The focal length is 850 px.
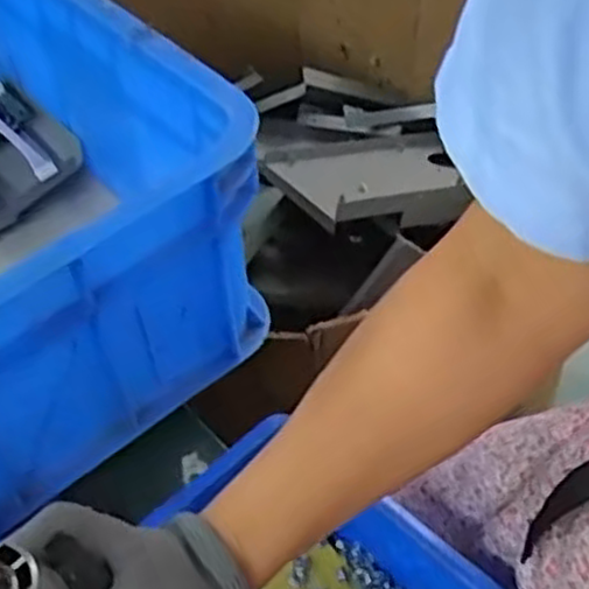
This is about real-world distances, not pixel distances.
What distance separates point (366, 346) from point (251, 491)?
81 mm

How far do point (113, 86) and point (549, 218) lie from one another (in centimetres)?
36.7

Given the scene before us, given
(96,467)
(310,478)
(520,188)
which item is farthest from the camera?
(96,467)

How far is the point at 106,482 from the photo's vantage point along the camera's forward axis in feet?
1.823

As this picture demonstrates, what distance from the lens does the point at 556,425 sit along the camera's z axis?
1.512ft

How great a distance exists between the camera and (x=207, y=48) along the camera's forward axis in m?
1.206

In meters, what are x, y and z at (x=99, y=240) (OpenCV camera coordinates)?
(-0.102, -0.027, 0.442)

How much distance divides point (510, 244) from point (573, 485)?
0.112m

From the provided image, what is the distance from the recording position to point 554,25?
269mm

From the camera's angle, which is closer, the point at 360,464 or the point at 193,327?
the point at 360,464

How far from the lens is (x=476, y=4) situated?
1.103 ft

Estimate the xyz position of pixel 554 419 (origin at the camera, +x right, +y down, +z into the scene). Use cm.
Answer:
(14.2, 6.9, 46.3)

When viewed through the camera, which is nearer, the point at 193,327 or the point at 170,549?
the point at 170,549

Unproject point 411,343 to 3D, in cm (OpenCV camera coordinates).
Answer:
(5.0, 2.2, 36.9)

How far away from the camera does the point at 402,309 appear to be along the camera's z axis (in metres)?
0.379

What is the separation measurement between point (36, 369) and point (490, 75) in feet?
1.002

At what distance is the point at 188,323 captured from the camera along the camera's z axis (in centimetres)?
58.6

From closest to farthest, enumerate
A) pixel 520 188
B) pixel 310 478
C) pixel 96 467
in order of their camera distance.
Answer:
pixel 520 188 < pixel 310 478 < pixel 96 467

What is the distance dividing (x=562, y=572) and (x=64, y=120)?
53.8 cm

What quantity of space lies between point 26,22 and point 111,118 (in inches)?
4.61

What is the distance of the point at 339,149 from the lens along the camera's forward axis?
99.7 cm

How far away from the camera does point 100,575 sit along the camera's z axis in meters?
0.302
